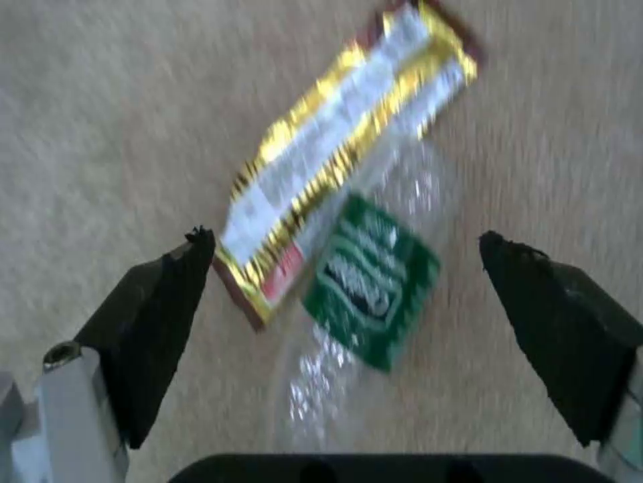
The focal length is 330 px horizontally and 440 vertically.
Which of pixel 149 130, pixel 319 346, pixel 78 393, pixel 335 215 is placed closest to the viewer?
pixel 78 393

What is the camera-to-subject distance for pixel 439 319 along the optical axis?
21.0 cm

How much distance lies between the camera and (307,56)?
0.238 meters

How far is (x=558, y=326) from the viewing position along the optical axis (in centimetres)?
8.5

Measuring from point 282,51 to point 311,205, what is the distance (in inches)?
3.78

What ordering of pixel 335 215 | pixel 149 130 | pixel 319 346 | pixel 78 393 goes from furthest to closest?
pixel 149 130 → pixel 335 215 → pixel 319 346 → pixel 78 393

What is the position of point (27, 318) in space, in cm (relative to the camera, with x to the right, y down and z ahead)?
(-22.5, 4.3, 24.8)

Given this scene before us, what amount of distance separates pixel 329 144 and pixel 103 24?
0.682 ft

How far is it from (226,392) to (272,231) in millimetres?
90

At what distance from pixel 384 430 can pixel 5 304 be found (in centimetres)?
29.3

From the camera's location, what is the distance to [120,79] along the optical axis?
0.844ft

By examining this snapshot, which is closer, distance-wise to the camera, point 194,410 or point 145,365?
point 145,365

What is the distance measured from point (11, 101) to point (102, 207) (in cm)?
11.2

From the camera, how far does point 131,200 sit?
0.246m

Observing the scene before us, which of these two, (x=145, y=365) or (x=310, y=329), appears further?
(x=310, y=329)

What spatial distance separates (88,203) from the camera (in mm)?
251

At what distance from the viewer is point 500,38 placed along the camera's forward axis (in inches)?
8.70

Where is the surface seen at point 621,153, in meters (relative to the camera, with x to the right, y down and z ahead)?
(0.188, -0.042, 0.205)

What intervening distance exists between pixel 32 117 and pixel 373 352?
11.99 inches

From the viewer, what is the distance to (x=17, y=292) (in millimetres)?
252

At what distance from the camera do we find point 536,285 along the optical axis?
93 millimetres

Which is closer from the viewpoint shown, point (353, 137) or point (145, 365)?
point (145, 365)

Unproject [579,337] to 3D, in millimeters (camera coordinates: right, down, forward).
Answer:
(62, 17, 79)
